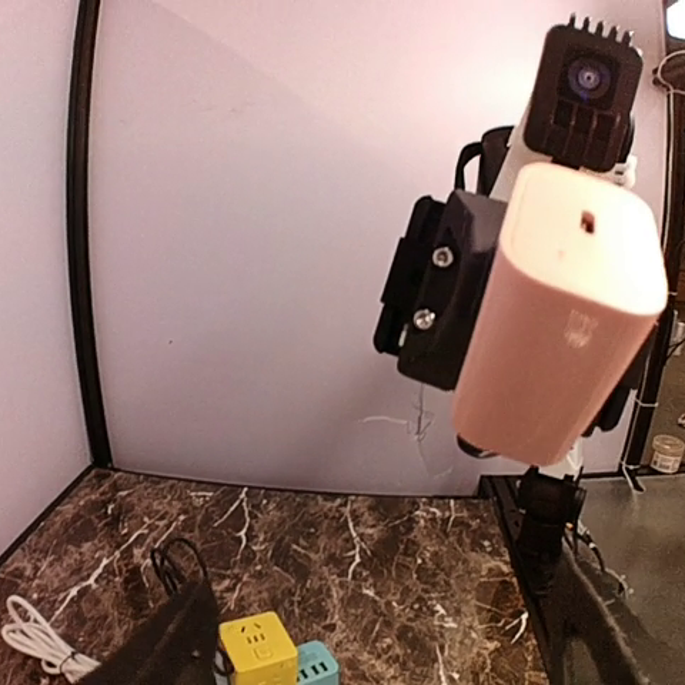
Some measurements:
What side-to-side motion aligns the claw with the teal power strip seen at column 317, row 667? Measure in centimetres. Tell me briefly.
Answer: From here, 3.8 cm left.
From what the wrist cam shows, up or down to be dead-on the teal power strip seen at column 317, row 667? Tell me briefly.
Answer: Should be down.
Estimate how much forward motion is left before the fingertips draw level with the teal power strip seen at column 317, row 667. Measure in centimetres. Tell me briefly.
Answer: Estimated 18.4 cm.
